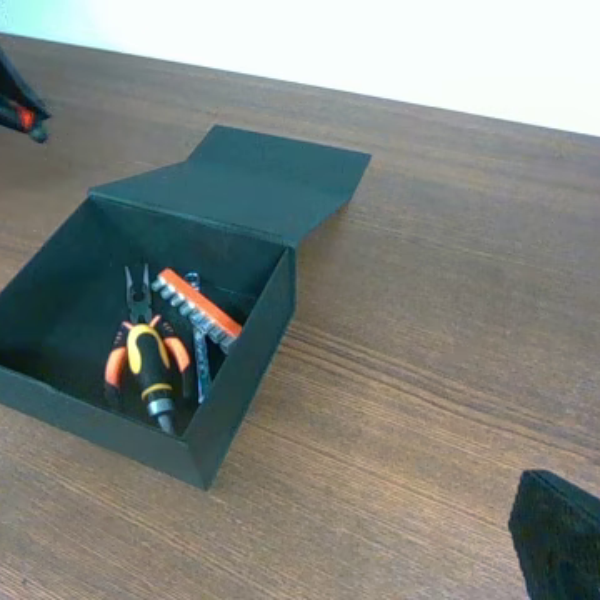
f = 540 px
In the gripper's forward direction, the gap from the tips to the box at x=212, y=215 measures 37.6 centimeters.
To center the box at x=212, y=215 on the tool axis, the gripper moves 3.5 centimeters left and 5.6 centimeters down.
